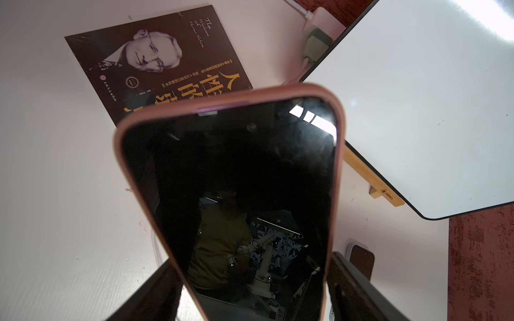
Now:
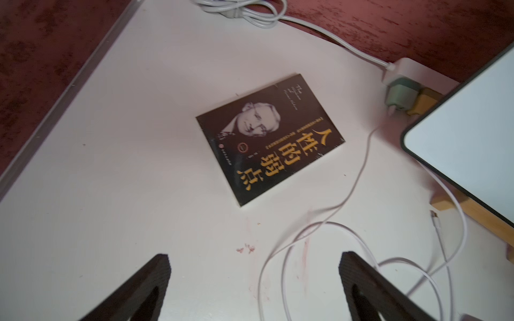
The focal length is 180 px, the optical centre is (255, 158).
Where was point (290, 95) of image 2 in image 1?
[196, 29]
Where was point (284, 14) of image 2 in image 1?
out of view
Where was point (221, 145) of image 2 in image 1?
[102, 77]
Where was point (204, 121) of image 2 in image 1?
[79, 44]
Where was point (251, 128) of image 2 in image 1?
[144, 61]
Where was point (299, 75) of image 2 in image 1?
[211, 6]
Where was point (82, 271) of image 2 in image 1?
out of view
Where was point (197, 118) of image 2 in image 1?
[68, 39]
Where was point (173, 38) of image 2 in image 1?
out of view
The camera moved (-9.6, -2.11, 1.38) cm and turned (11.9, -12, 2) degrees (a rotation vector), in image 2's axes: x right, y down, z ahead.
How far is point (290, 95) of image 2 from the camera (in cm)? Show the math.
Match in image 1: (196, 29)
Lens distortion: small, but non-square pixels can throw off triangulation
Depth by eye ≈ 32.2 cm
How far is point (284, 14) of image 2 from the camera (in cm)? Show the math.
Match in image 1: out of view, so can't triangulate
Depth by eye ≈ 38.4 cm
